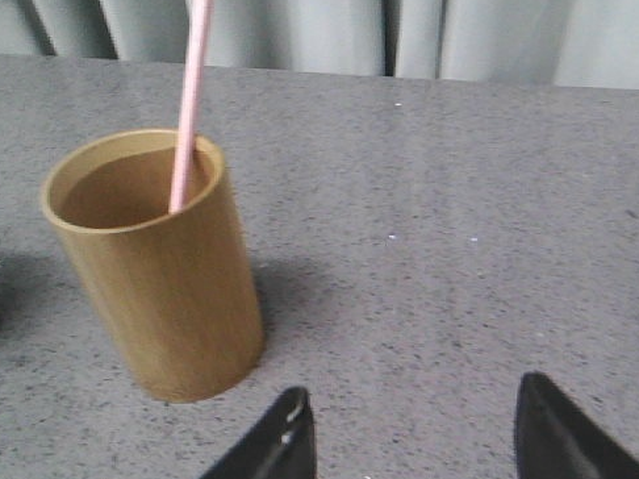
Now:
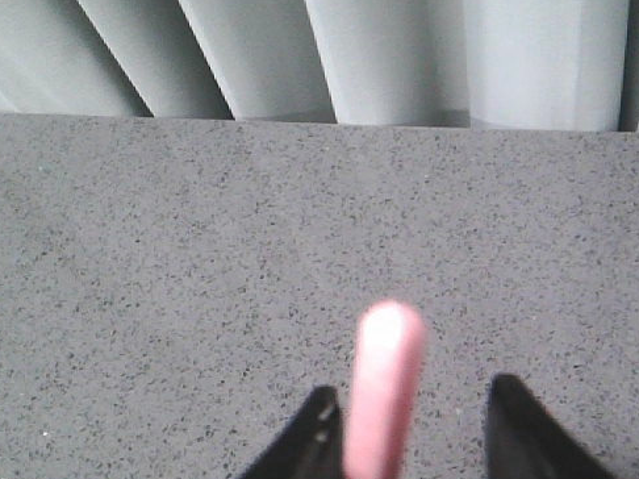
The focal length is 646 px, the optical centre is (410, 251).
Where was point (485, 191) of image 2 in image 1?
[297, 96]
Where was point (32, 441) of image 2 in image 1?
out of view
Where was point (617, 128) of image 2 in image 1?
[383, 73]
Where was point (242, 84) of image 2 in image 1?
[130, 32]
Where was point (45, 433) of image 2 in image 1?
out of view
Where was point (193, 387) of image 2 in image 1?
hidden
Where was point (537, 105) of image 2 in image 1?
[333, 52]
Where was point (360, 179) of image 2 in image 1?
[214, 89]
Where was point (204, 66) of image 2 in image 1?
[101, 22]
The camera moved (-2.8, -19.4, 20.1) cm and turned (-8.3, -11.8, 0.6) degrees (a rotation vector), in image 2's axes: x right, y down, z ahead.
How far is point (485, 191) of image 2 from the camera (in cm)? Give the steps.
In image 1: (297, 96)
Lens distortion: small
Without the rotation = (297, 96) rotated by (8.3, 11.8, -0.6) degrees = (427, -4)
Shift in y = -4 − 191 = -195 px
Pixels from centre = -4 − 251 = -255 px
Depth = (focal length × move down − pixels from centre × move ahead) / shift = (646 × (-19.4) − (-255) × 20.1) / (-195) = (-12532.4 − (-5125.5)) / (-195) = -7406.9 / (-195) = 38.0 cm
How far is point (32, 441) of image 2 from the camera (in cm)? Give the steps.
In image 1: out of view, so can't triangulate
Depth by eye ≈ 32.7 cm
